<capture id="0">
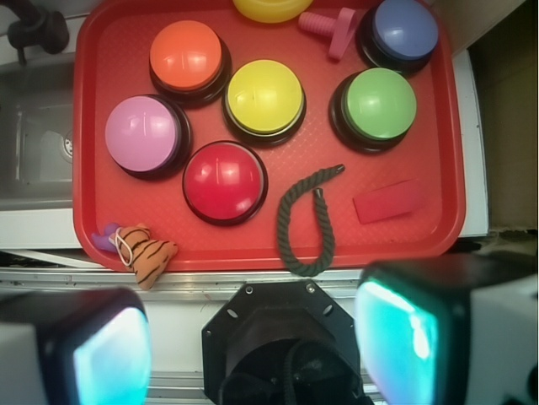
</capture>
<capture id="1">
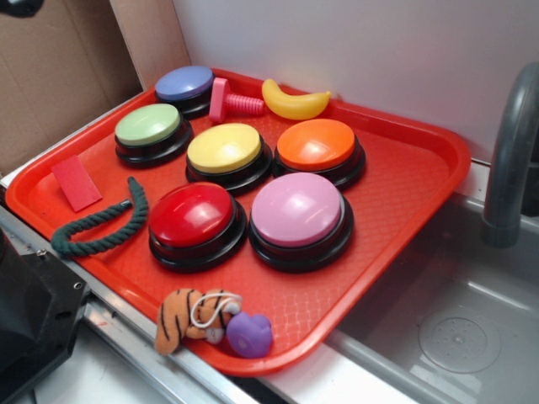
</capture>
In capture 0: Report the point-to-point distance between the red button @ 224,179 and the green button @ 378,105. about 16.4 centimeters
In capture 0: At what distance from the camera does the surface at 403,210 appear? about 28.4 centimeters
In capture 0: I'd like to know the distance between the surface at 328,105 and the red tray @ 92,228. about 28.6 centimeters
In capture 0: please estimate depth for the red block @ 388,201 about 28.5 centimeters
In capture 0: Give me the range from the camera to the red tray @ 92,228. about 29.1 centimeters
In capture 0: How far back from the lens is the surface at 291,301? about 26.8 centimeters
